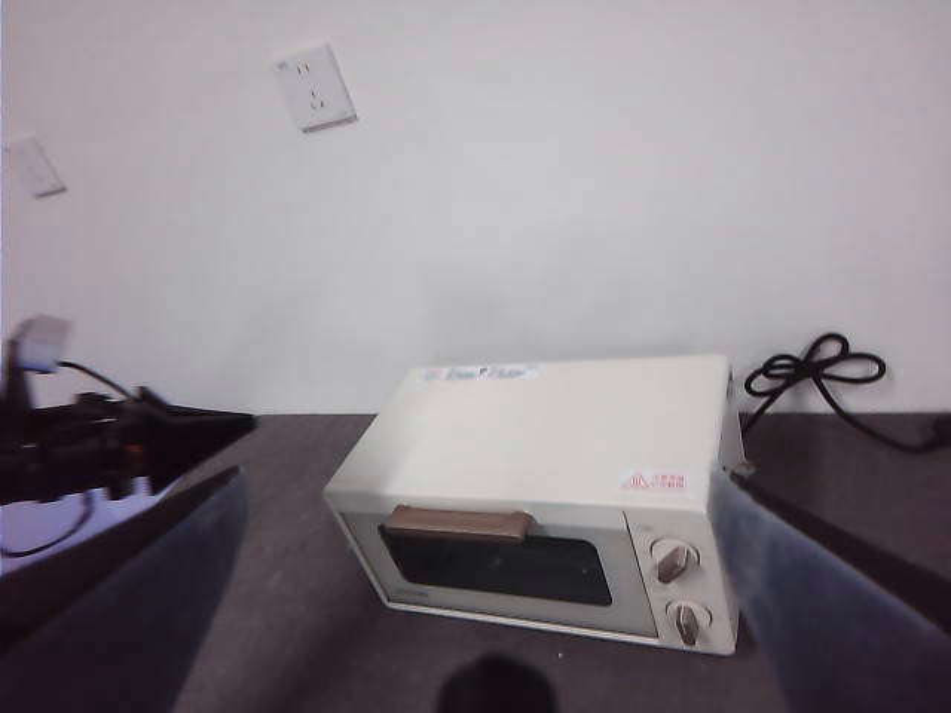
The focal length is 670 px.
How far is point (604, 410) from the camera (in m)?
0.625
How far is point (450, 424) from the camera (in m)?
0.678
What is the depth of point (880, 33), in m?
0.610
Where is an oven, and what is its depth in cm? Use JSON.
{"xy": [550, 490], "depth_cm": 55.3}
